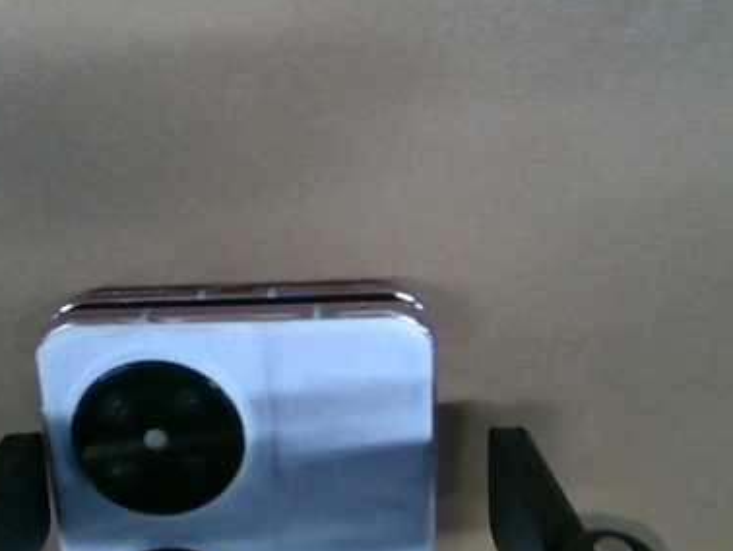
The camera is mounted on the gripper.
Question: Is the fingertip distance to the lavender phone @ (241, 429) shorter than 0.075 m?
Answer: yes

